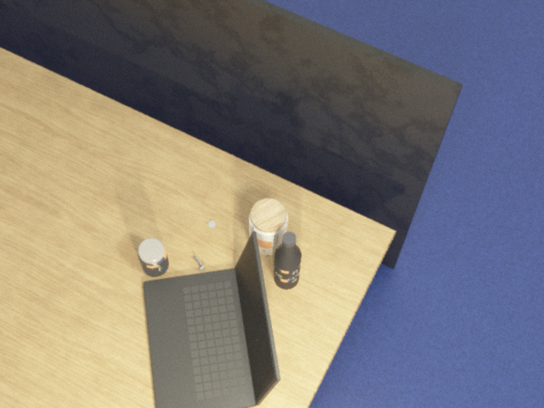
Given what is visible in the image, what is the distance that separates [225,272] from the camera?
200.9cm

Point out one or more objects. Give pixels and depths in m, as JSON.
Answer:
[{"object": "jar", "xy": [153, 257], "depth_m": 1.933}, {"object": "laptop", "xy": [212, 337], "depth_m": 1.940}]

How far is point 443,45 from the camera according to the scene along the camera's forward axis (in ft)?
10.07

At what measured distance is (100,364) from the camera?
1923 millimetres

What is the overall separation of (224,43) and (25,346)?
84.3 cm

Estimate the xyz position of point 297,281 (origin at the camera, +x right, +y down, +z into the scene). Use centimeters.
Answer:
(6.0, 18.0, 200.0)

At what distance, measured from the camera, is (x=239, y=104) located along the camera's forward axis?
2.29m

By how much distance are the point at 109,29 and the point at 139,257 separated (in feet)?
2.27

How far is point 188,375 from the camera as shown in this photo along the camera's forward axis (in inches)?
74.89

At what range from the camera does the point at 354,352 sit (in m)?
2.58

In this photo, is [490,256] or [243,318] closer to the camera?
[243,318]

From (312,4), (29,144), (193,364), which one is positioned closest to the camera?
(193,364)

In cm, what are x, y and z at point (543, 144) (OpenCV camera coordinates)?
(91.1, -19.8, 289.7)

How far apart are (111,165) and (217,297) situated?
444 millimetres

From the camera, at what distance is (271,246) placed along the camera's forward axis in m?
1.99

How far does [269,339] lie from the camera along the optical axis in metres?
1.75

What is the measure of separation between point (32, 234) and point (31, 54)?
0.83 m

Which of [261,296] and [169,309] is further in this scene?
[169,309]
